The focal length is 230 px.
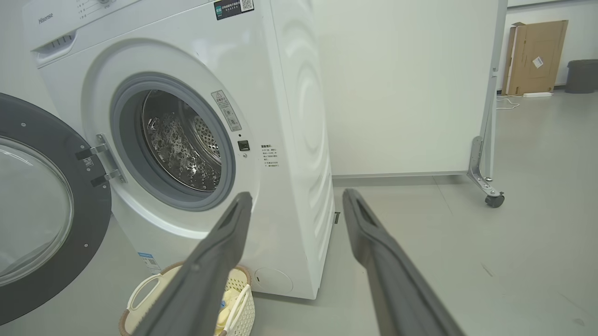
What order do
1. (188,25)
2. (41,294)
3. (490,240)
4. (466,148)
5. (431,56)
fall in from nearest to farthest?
(188,25), (41,294), (490,240), (431,56), (466,148)

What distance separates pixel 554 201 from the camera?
807 mm

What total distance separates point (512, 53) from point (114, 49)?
3212mm

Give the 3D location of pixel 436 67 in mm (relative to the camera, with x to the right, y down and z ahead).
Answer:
(510, -367, 851)

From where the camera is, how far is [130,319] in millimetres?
516

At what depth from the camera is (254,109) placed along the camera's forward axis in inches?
15.99

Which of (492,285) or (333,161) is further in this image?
(333,161)

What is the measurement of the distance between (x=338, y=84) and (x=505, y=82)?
2500 mm

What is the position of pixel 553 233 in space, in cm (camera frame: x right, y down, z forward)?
(78.8, 20.7, 68.4)

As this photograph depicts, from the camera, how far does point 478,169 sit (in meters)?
0.964

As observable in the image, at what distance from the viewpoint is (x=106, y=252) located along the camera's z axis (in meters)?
0.976

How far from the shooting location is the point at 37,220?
1.474ft

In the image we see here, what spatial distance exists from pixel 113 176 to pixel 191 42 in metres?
0.418

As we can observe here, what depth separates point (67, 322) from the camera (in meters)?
0.675

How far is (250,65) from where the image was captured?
0.375 m

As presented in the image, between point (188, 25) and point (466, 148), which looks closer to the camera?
point (188, 25)

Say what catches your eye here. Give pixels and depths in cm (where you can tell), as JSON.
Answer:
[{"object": "cream basket", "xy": [140, 299]}, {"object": "dark bin", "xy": [581, 75]}, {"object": "castered metal leg", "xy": [486, 187], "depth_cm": 87.5}, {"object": "cardboard box", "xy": [532, 56], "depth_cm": 221.2}, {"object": "white washing machine", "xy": [289, 139], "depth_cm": 44.2}]

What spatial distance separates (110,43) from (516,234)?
1.162 m
